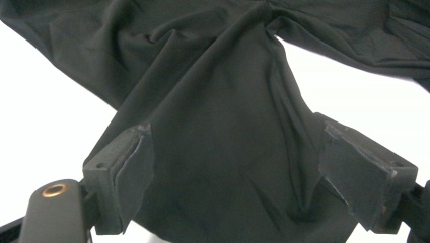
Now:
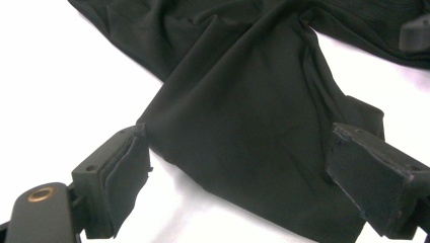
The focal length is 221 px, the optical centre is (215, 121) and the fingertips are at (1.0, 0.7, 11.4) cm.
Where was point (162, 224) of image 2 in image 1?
out of view
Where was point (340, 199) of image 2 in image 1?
[312, 233]
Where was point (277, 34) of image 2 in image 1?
[242, 48]
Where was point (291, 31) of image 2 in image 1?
[257, 44]
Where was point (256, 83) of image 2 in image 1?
[218, 107]
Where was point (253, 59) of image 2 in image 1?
[214, 79]
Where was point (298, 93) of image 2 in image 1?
[264, 114]
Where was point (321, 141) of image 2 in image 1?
[289, 171]
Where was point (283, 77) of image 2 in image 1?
[248, 97]
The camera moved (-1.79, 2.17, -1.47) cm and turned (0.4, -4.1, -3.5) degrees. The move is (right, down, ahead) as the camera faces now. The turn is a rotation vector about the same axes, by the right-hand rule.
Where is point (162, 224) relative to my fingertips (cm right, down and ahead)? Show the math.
Same point in image 1: out of view, so can't triangulate
Estimated depth ~ 13.3 cm
Right of the camera = (x - centre x) * depth / focal length = (162 - 215) * 13.3 / 221 = -3.2 cm
Down from the camera = (y - centre y) * depth / focal length = (224 - 121) * 13.3 / 221 = 6.2 cm
From the fingertips = (right, down, depth) - fingertips = (-3.2, 6.2, 13.3) - (1.0, 0.7, 11.4) = (-4.2, 5.5, 1.9) cm
Would the fingertips close on that exact spot? no
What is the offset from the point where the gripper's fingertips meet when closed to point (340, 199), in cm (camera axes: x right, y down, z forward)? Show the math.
Same point in image 1: (312, 233)
Lens distortion: small
Without the rotation = (312, 233) rotated by (-0.4, 4.1, 3.5) degrees = (324, 245)
Disparity in y = 245 - 199 = 46 px
Pixels from centre = 245 - 121 = 124 px
Depth = (focal length * move down - pixels from centre * move ahead) / disparity = (221 * 2.17 - 124 * (-1.47)) / 46 = (479.57 - (-182.28)) / 46 = 661.85 / 46 = 14.4 cm
Right of the camera = (x - centre x) * depth / focal length = (340 - 215) * 14.4 / 221 = 8.1 cm
Down from the camera = (y - centre y) * depth / focal length = (199 - 121) * 14.4 / 221 = 5.1 cm
From the fingertips = (right, down, depth) - fingertips = (8.1, 5.1, 14.4) - (1.0, 0.7, 11.4) = (7.1, 4.4, 3.0) cm
Would the fingertips close on that exact spot? no
